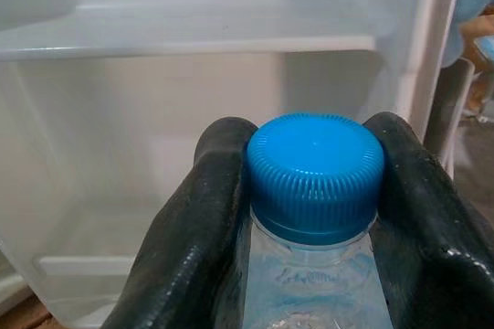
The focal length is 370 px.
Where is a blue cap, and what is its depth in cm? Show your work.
Location: (315, 165)
Endpoints: (251, 179), (381, 179)
Apparent span = 381 - 251 = 130 px
True span ≈ 2.6 cm
Depth = focal length · true span / apparent span = 370 · 2.6 / 130 = 7.4 cm
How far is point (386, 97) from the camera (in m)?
0.258
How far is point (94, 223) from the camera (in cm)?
42.8
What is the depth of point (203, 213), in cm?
6.0
